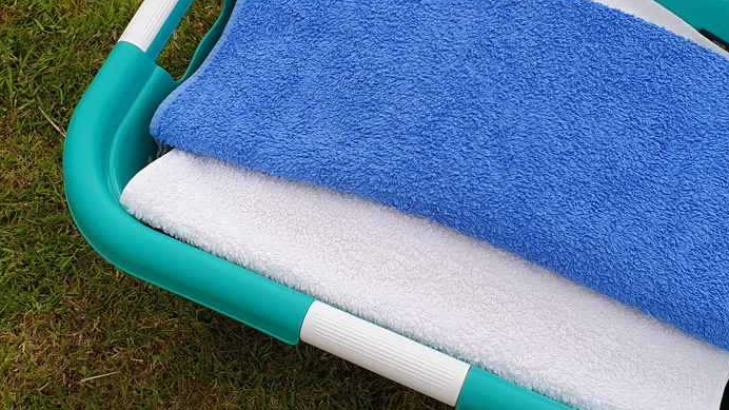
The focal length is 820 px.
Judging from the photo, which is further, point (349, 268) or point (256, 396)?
point (256, 396)

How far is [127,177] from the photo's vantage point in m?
1.03

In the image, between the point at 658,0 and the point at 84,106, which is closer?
the point at 84,106

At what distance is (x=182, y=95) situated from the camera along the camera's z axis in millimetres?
1011

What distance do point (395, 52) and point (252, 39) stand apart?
0.19 meters

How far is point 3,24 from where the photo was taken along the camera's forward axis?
1.41 metres

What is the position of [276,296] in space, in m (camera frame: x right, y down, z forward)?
(-0.09, 0.10, 0.87)

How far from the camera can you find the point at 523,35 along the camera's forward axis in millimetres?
1006

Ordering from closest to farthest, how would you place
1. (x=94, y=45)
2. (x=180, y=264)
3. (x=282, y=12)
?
(x=180, y=264) < (x=282, y=12) < (x=94, y=45)

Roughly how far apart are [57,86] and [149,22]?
1.54 ft

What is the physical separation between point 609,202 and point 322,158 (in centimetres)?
32

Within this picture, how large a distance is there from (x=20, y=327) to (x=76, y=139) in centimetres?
47

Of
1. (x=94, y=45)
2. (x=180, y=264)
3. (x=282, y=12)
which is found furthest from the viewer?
(x=94, y=45)

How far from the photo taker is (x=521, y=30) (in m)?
1.01

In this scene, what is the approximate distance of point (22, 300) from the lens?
126cm

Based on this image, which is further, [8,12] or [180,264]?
[8,12]

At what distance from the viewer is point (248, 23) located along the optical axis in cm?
107

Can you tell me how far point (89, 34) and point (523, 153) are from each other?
85 centimetres

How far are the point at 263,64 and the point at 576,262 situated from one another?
0.44 m

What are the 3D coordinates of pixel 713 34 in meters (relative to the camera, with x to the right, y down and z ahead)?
(0.47, -0.23, 1.18)

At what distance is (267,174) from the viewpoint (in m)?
0.98

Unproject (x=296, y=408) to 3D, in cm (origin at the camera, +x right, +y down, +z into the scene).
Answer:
(-10, 30, 123)

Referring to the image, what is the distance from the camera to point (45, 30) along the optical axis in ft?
4.63
